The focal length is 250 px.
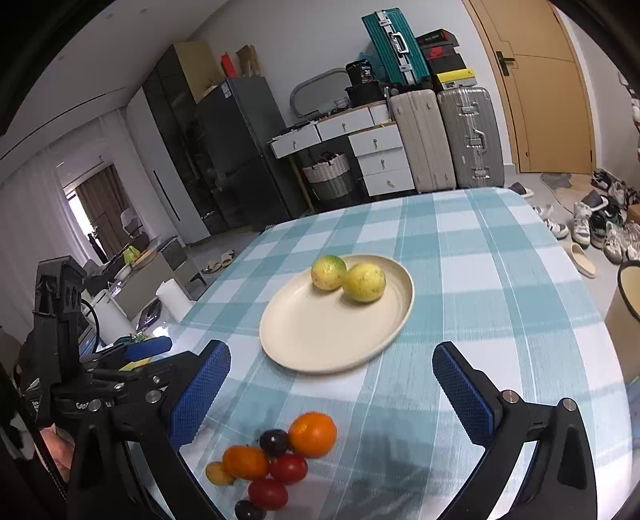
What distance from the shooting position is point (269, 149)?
1829 millimetres

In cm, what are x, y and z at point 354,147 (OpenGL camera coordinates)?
(15.7, 90.3, -153.0)

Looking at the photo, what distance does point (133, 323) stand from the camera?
82.9cm

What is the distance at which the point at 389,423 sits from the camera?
178 mm

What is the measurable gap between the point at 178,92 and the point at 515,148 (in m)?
3.195

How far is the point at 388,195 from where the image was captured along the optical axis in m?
1.735

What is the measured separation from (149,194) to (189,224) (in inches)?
32.00

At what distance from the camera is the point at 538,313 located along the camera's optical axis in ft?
0.634

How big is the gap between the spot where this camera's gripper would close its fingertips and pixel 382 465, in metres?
0.119

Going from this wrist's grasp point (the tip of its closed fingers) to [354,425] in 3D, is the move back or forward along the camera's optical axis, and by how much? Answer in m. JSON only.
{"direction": "forward", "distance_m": 0.060}

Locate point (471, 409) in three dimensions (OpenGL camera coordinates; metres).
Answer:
(0.051, -0.048, -0.070)

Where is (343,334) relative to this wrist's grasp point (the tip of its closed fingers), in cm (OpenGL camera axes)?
(1.2, -2.9, -15.1)

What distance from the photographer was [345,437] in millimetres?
181

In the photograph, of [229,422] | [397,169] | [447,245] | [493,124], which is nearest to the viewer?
[229,422]

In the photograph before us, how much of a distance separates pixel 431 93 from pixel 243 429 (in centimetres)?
171.6

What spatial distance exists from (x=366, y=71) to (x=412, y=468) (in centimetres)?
183.3

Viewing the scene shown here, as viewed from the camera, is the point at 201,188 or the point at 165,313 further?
the point at 201,188

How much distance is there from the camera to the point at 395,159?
1.491 metres

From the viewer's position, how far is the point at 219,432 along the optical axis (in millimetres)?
218

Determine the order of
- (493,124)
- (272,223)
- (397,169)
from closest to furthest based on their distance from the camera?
1. (493,124)
2. (397,169)
3. (272,223)

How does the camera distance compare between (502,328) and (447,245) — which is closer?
(502,328)

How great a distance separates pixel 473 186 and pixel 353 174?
3.001 feet

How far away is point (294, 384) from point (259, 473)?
0.111 metres

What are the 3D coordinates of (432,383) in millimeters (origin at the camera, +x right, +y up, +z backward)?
(91, -95, -194)

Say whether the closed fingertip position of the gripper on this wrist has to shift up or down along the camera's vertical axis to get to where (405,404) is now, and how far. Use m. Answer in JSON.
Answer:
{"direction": "down", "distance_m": 0.074}

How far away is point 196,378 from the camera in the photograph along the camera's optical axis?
0.258 feet

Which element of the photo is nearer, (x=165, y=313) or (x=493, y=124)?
(x=165, y=313)
